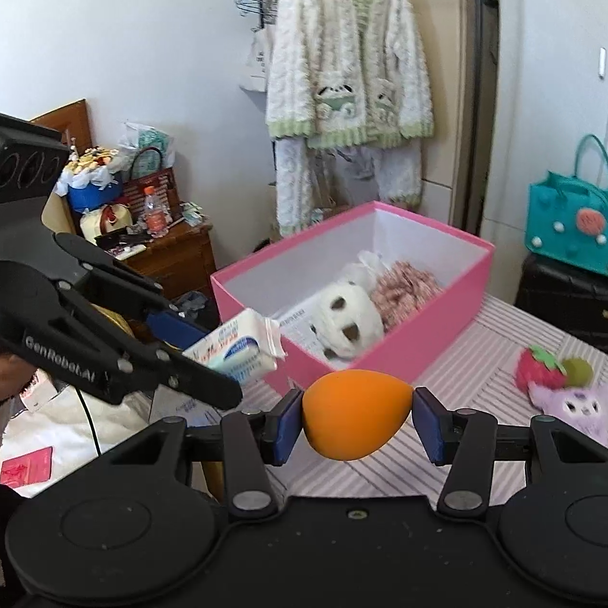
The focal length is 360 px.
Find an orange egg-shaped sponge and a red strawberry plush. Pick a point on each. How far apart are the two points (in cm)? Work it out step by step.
Orange egg-shaped sponge: pixel (352, 409), depth ≈ 13.0 cm
Red strawberry plush: pixel (539, 366), depth ≈ 36.8 cm
Gap in the image plane ≈ 21.0 cm
Depth gap = 36.8 - 13.0 = 23.8 cm
Total distance = √(gap in the image plane² + depth gap²) = √(21.0² + 23.8²) = 31.7 cm
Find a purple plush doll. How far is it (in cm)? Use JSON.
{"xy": [578, 407], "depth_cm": 31.5}
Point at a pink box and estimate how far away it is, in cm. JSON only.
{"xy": [274, 279], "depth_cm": 44.5}
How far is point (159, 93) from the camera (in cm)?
102.9
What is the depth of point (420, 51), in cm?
91.9
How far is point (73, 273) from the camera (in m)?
0.147
